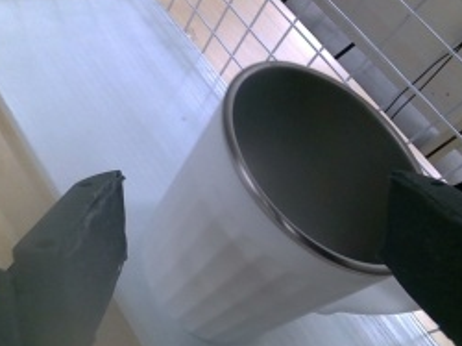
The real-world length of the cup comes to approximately 11.9 cm.
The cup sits 11.5 cm from the camera.
